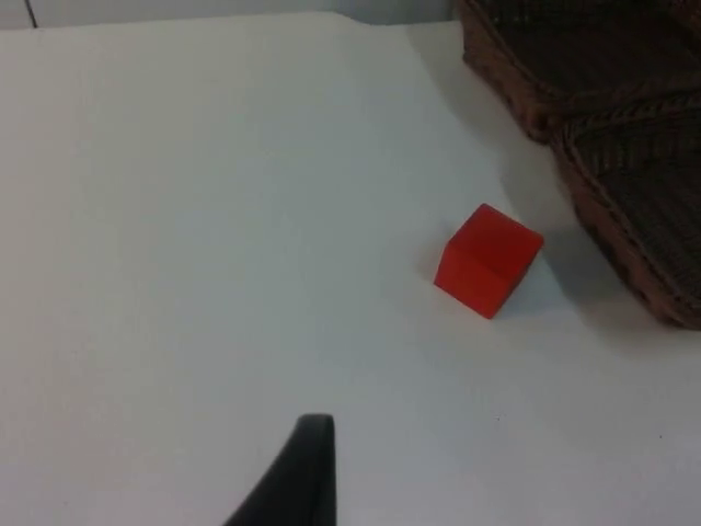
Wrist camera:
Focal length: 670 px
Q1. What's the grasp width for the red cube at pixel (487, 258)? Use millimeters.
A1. 52 millimetres.

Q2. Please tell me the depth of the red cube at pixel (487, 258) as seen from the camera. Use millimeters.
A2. 440 millimetres.

